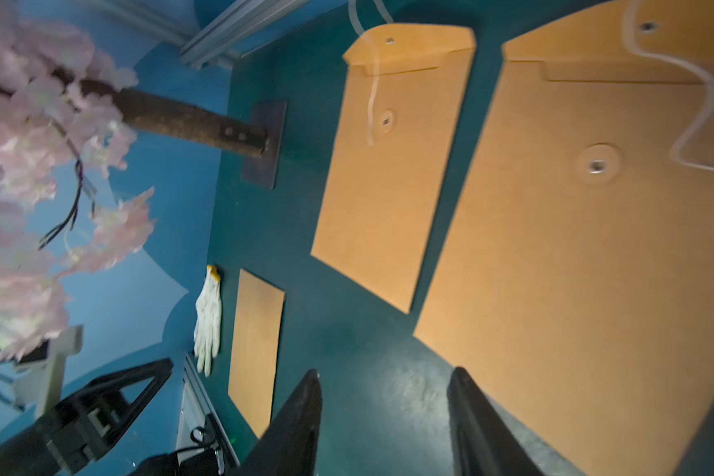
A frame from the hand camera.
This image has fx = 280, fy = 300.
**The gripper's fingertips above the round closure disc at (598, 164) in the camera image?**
No.

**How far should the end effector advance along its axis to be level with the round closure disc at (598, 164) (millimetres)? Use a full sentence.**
Along the gripper's pointing direction, the round closure disc at (598, 164) lies ahead of the fingertips by 116 millimetres.

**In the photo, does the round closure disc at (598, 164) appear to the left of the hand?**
No

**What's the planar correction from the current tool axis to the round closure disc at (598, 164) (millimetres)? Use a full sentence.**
Aligning the claw with the round closure disc at (598, 164) in the tool frame takes 140 millimetres to the right and 43 millimetres up.

